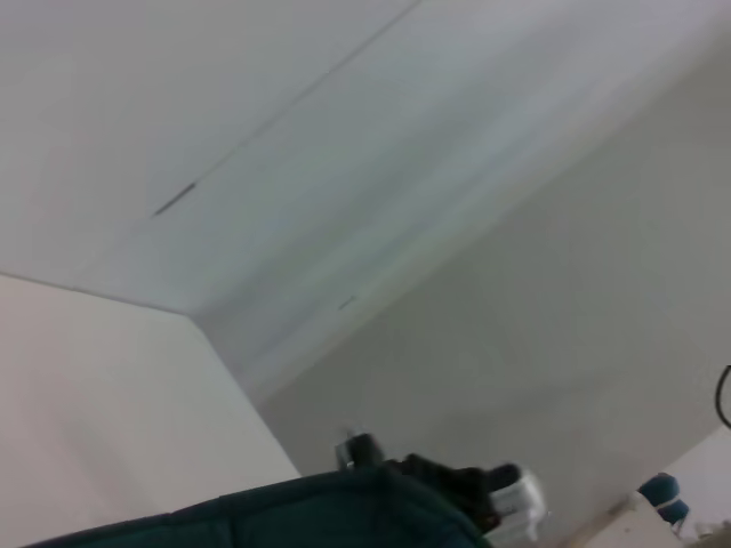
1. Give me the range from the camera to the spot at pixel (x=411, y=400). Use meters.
Roughly 1.52 m.
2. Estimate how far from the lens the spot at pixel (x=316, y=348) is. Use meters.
It's 1.44 m away.
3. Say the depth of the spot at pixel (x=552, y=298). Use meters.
It's roughly 1.52 m from the lens.
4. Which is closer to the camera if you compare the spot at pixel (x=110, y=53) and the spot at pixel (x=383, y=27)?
The spot at pixel (x=110, y=53), I think.
